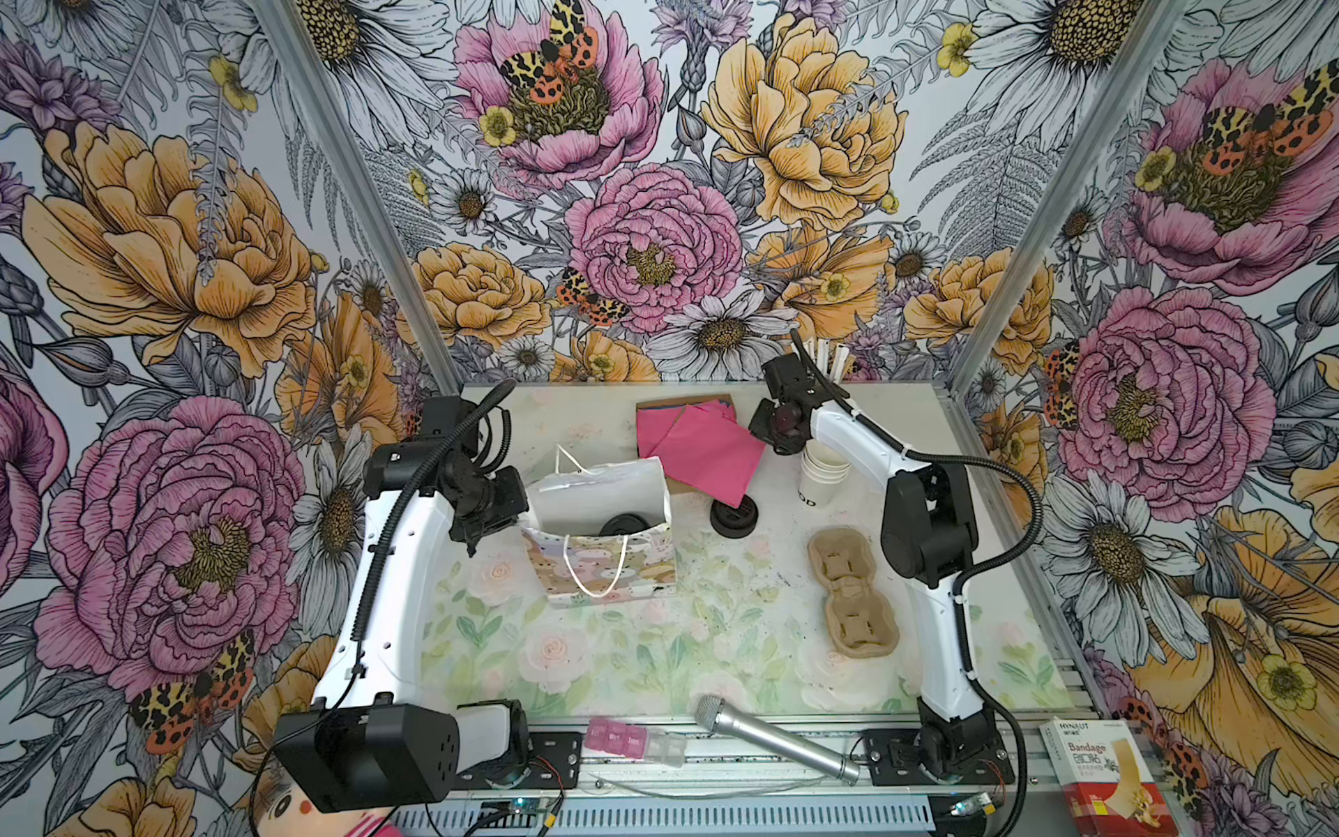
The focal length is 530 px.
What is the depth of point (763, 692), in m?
0.816
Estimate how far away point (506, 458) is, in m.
0.645
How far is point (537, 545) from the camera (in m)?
0.716
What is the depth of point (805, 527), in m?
1.004
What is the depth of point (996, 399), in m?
1.140
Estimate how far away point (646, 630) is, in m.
0.877
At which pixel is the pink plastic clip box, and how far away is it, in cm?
(616, 737), 75.6 cm
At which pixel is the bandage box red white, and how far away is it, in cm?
(1100, 767), 71.6 cm
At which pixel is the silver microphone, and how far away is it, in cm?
(713, 713), 75.8 cm
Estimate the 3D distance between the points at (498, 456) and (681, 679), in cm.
45.8
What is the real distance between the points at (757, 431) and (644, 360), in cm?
39.9
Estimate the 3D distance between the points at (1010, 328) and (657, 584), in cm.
87.5
